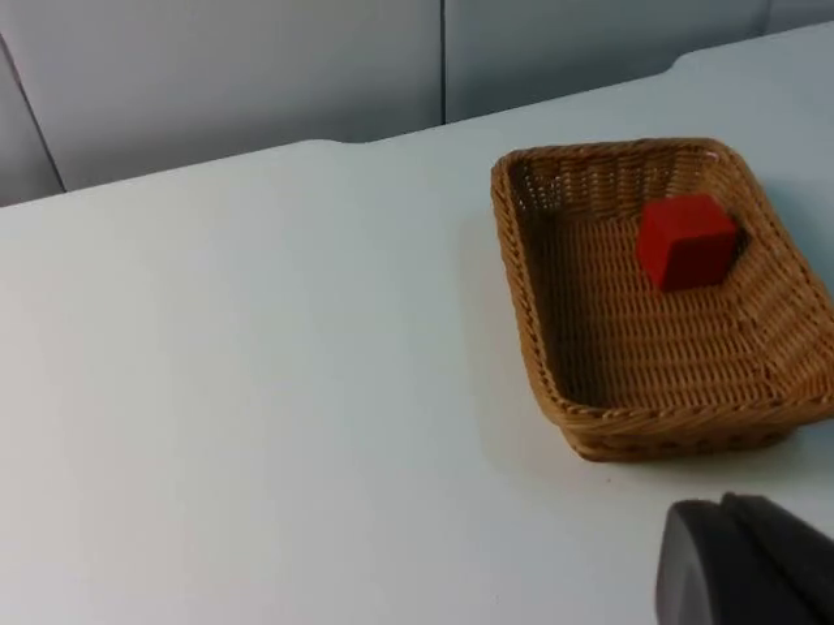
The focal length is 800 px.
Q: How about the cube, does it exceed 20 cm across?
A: no
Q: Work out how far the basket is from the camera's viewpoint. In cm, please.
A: 61.5
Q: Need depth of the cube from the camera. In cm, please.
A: 58.6
